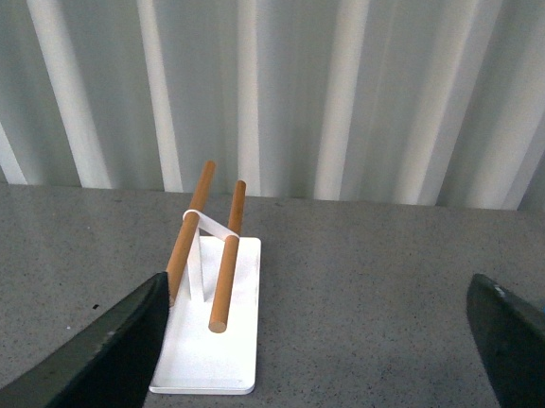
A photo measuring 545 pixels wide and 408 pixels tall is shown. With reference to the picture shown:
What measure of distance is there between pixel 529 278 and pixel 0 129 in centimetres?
82.7

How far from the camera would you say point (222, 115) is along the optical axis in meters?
0.62

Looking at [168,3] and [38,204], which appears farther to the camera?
[38,204]

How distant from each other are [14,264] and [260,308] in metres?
0.34

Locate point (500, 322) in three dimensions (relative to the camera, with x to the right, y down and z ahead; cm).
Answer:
(5.2, 2.7, 8.4)

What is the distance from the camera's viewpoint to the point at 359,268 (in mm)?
518

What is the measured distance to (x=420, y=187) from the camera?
66.0cm

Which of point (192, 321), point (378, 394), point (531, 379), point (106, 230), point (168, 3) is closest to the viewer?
point (531, 379)

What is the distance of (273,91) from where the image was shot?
22.83 inches

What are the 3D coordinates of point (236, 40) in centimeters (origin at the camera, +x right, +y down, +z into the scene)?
(-5.2, -23.7, 54.8)

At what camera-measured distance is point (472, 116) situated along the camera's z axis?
617 millimetres

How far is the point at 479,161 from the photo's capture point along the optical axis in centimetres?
66.1

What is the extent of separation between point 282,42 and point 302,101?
9.6cm

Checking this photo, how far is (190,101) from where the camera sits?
23.61 inches

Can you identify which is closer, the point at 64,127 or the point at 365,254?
the point at 365,254

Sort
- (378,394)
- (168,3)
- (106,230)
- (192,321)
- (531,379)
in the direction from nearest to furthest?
(531,379) → (378,394) → (192,321) → (168,3) → (106,230)

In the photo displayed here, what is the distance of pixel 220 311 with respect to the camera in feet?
1.02

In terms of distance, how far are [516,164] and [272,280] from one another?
1.542 feet

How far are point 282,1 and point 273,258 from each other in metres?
0.35

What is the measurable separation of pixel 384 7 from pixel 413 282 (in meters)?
0.38

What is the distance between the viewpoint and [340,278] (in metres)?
0.50

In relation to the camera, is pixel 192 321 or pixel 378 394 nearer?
pixel 378 394

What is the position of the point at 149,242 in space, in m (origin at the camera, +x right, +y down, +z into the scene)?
(-0.180, 0.056, 0.558)
